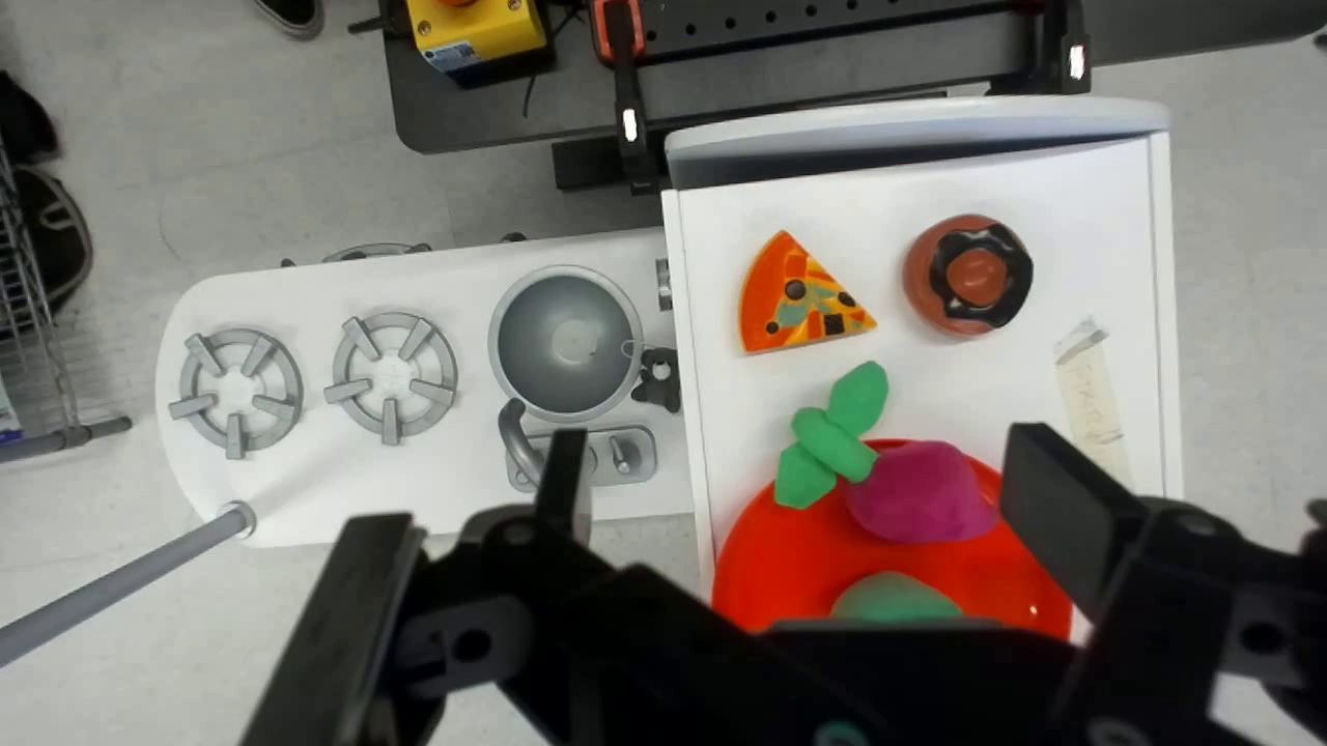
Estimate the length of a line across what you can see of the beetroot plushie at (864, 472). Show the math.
Physical size ≈ 8.9 cm
Opposite edges: (804, 408), (929, 542)
Size in pixels = sqrt((929 - 804)^2 + (542 - 408)^2) = 183 px
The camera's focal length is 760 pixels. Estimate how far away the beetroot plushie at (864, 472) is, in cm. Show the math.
Depth = focal length * physical size / size in pixels = 760 * 8.9 / 183 = 37.0 cm
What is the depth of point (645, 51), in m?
0.489
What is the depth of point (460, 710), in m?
1.328
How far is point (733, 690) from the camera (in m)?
0.076
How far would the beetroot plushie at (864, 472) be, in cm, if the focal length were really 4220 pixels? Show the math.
Depth = focal length * physical size / size in pixels = 4220 * 8.9 / 183 = 205.2 cm
